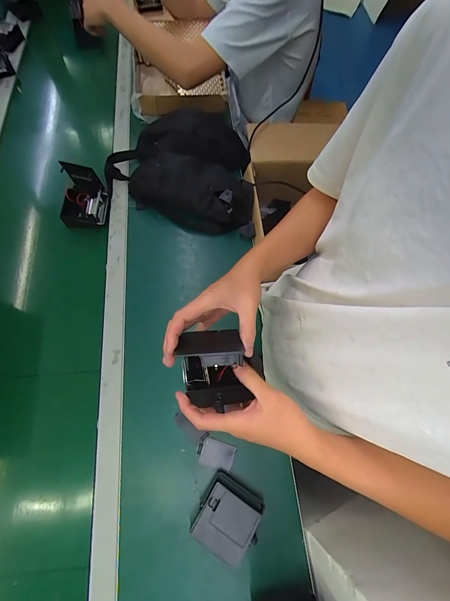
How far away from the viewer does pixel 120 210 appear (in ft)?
2.263

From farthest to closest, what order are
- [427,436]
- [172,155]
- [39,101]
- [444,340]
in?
[39,101] > [172,155] > [427,436] > [444,340]

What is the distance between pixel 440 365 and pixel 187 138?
715mm

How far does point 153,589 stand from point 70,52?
4.913 feet

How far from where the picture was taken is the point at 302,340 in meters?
0.341

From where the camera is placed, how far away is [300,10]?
2.271ft

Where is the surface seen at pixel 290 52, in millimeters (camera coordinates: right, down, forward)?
(176, -670, 756)

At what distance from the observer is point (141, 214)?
2.252 feet

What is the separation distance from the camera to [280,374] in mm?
408

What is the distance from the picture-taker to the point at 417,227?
0.212 meters

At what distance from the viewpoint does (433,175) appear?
0.199 metres

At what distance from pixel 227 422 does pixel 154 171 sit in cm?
57.6

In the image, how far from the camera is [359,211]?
0.872ft

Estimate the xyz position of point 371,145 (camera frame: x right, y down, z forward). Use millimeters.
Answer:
(140, -148, 267)

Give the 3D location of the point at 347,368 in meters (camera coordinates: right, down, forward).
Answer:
(0.124, 0.068, 0.282)

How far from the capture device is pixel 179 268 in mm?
642

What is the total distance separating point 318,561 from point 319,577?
27 millimetres

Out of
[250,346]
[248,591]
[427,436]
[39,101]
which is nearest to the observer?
[427,436]

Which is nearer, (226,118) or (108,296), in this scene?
(108,296)

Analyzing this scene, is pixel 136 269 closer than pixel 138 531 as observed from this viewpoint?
No

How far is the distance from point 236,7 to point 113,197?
0.508 metres

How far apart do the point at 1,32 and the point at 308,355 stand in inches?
53.74

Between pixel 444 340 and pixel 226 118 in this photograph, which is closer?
pixel 444 340
